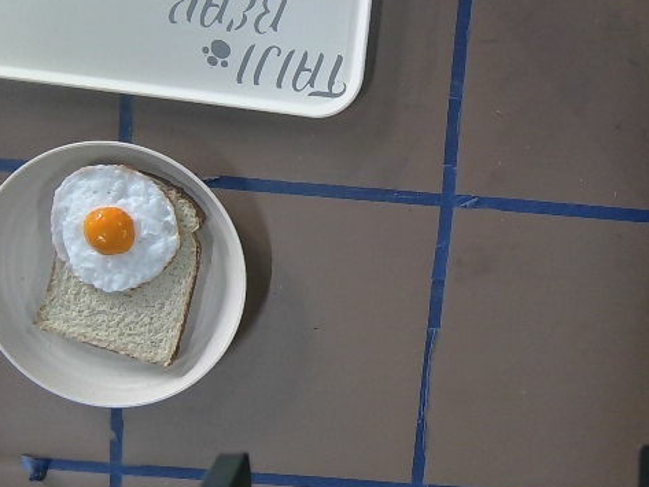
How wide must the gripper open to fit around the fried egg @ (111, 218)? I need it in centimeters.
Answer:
Approximately 9.1 cm
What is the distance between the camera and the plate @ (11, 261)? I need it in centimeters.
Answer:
Approximately 47.7 cm
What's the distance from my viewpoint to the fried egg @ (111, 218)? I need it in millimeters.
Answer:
Approximately 450 mm
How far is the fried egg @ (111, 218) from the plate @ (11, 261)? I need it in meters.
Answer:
Approximately 0.097 m
